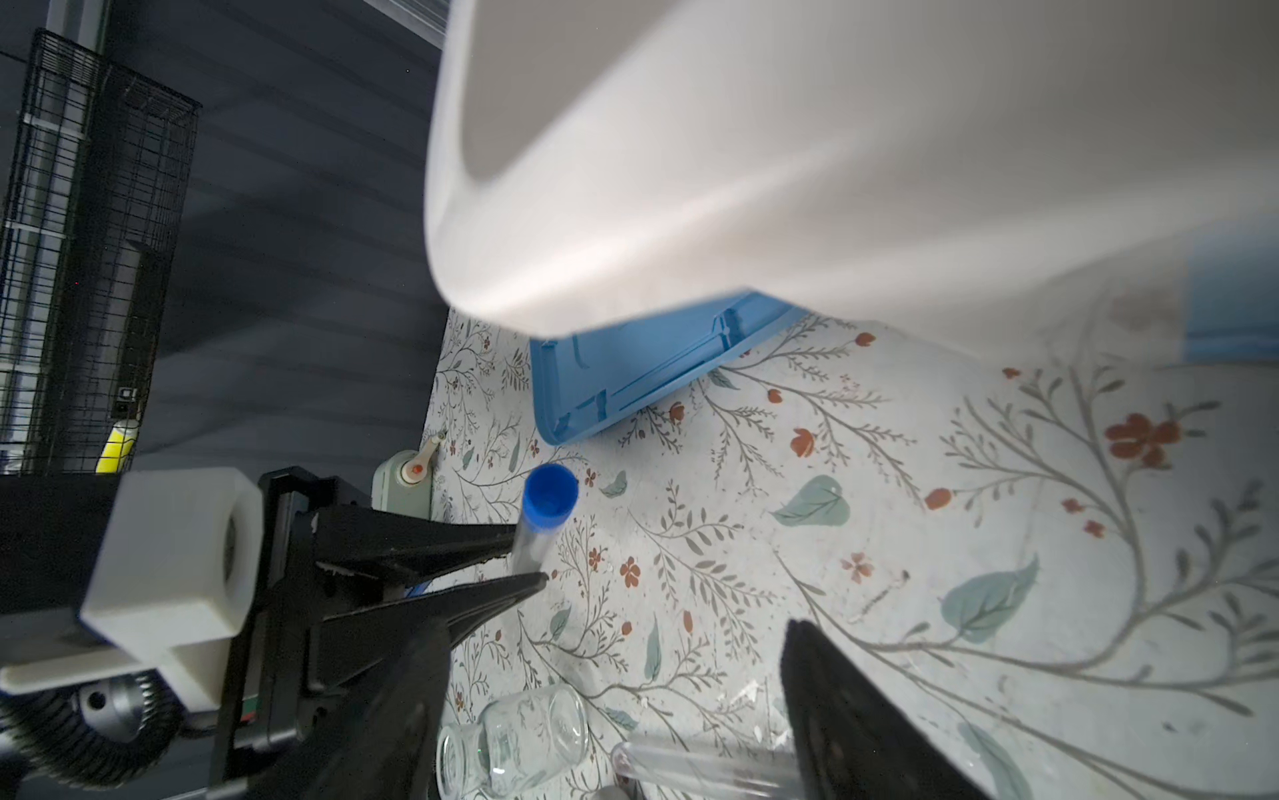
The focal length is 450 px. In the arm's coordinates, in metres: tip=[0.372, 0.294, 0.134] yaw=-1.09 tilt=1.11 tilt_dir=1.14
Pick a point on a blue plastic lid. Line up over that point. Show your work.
Blue plastic lid: at (553, 485)
Spot straight below the gripper: (860, 602)
Offset right in the picture ≈ -0.027 m
Offset up in the picture ≈ 0.034 m
Picture right, in the arm's axes = (cos(yaw), sin(yaw)) = (cos(-1.09), sin(-1.09)) = (0.462, -0.887)
Picture up, in the arm's axes = (-sin(yaw), cos(yaw)) = (0.887, 0.462)
Move = offset right × picture right + offset up × picture up = -0.027 × (0.462, -0.887) + 0.034 × (0.887, 0.462) = (0.018, 0.040) m
New position = tip + move = (0.372, 0.294) + (0.018, 0.040) = (0.390, 0.334) m
Length of the move = √(0.018² + 0.040²) = 0.044 m
Already lined up (within 0.02 m)? 0.044 ≥ 0.02, so no
